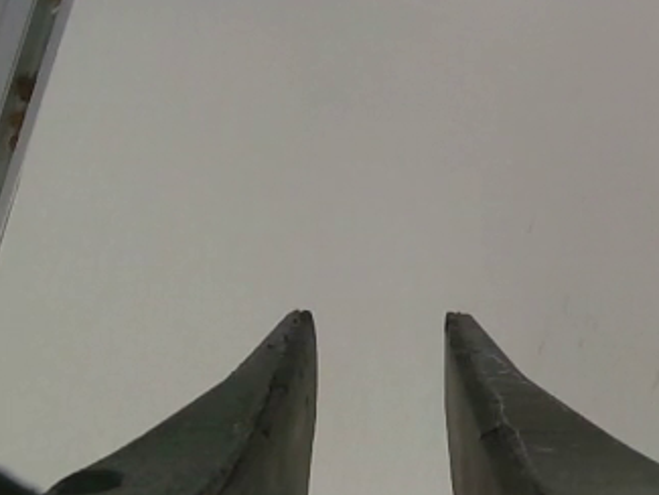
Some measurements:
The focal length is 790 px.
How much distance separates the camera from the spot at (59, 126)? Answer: Roughly 28.4 centimetres
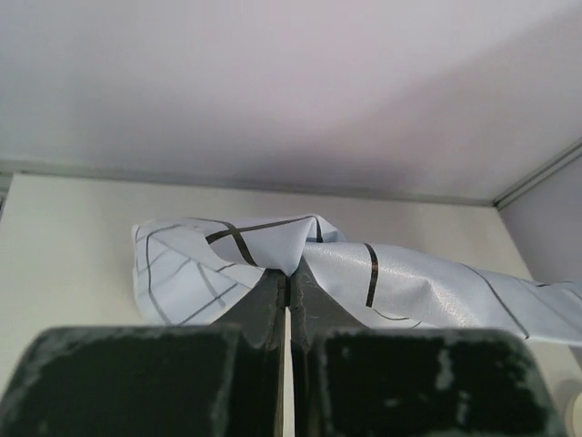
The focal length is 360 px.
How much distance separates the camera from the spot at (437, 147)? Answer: Roughly 75.3 centimetres
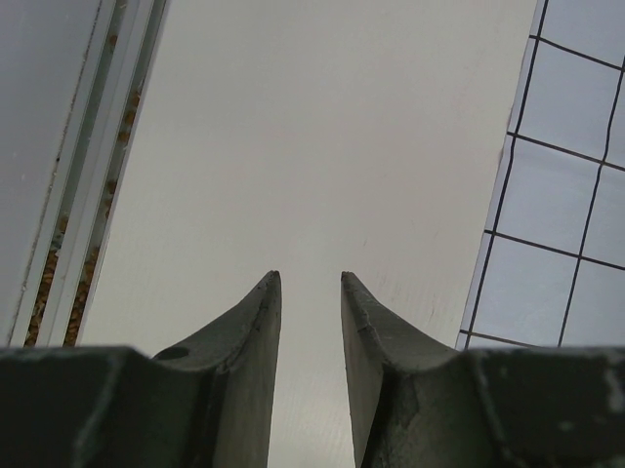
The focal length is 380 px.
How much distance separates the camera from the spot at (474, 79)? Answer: Roughly 30.1 centimetres
